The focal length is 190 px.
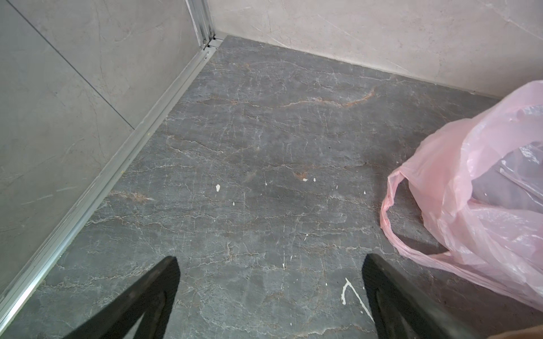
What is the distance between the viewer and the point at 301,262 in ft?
0.78

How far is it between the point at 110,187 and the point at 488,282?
511 millimetres

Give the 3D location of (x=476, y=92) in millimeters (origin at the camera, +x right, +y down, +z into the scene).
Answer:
(392, -122, 363)

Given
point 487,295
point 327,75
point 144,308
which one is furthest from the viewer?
point 327,75

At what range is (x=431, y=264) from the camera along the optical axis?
0.23 metres

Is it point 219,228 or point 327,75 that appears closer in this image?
point 219,228

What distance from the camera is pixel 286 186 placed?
0.28 metres

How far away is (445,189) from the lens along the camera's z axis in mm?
188

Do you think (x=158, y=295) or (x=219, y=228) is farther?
(x=219, y=228)

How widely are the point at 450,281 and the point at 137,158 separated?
45.7 cm

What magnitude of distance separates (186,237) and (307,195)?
17.3cm

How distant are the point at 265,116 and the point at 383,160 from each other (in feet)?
0.67

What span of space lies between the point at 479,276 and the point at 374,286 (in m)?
0.26

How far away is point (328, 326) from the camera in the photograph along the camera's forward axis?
0.685 ft

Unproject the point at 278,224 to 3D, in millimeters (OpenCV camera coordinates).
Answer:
(10, 80, 257)

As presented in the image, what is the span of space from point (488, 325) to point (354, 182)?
195 millimetres

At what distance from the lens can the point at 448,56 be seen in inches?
13.93

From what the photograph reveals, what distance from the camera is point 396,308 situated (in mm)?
73

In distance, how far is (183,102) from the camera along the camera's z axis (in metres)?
0.36

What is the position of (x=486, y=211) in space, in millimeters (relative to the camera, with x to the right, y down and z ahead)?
(217, 48, 193)

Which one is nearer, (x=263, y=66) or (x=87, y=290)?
(x=87, y=290)

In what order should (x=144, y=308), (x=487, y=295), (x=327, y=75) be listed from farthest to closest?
(x=327, y=75)
(x=487, y=295)
(x=144, y=308)

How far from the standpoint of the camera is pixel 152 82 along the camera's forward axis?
1.306ft
